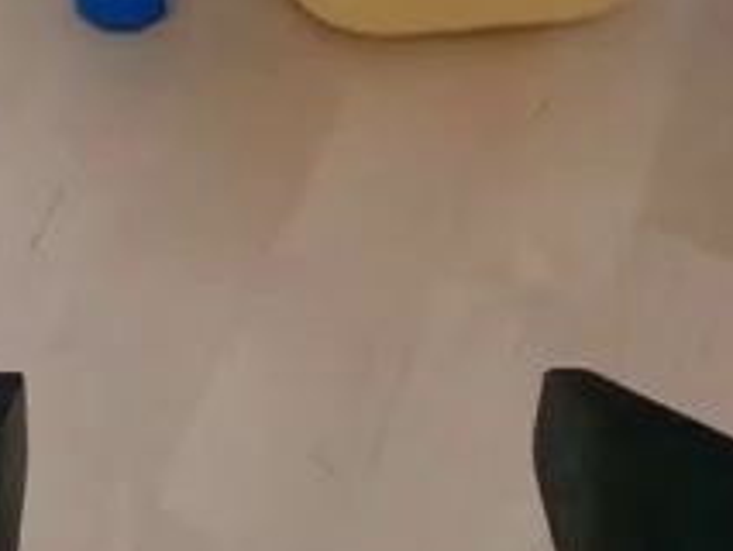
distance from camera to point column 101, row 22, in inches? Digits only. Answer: 13.9
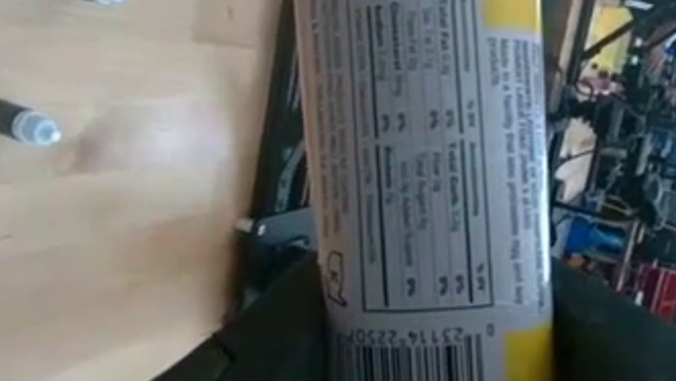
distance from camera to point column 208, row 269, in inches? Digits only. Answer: 23.3
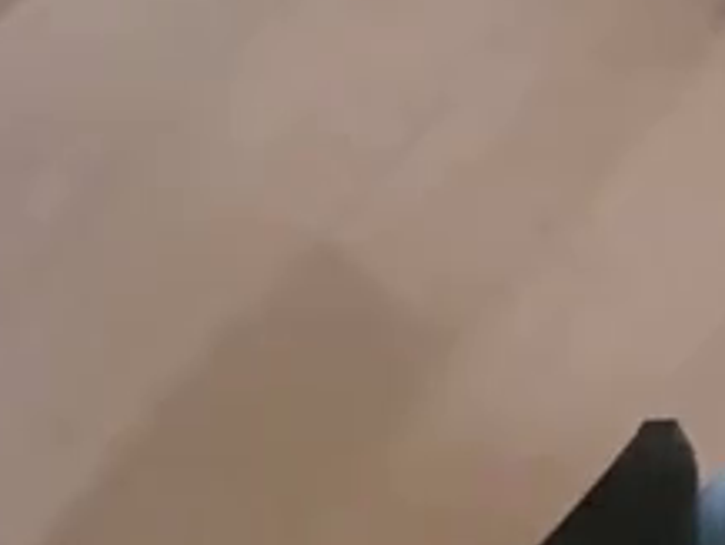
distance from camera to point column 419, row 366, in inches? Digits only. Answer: 11.0
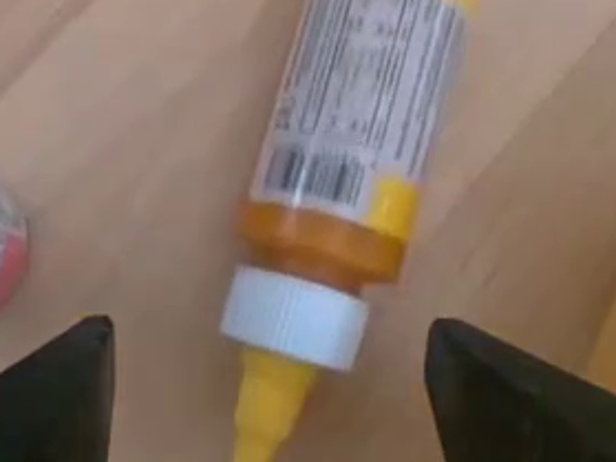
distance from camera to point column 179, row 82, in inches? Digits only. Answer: 6.5
